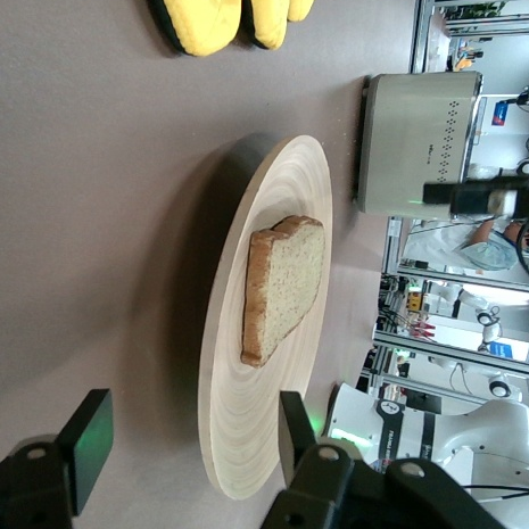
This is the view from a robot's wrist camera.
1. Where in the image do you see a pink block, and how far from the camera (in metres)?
I'd need a view that shows the pink block, and this one doesn't.
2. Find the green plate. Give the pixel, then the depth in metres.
I don't see any green plate in this image.
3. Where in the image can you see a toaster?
column 418, row 143
